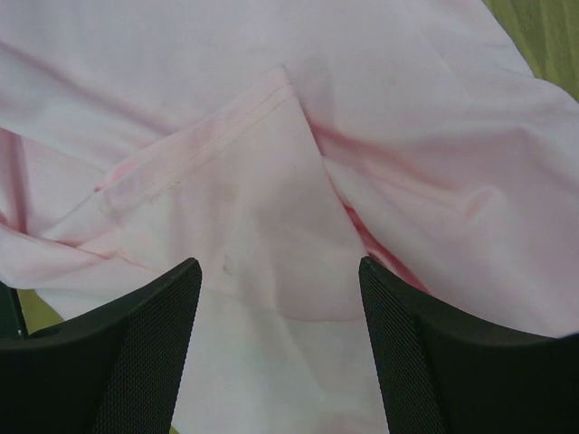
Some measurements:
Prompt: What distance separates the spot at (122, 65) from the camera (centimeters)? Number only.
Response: 24

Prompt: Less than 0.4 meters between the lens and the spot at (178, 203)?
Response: Yes

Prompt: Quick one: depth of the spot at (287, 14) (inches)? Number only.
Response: 8

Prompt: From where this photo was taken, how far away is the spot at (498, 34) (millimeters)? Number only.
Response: 172

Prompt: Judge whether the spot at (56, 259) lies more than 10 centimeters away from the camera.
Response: Yes

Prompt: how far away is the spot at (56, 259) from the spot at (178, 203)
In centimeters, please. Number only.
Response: 12

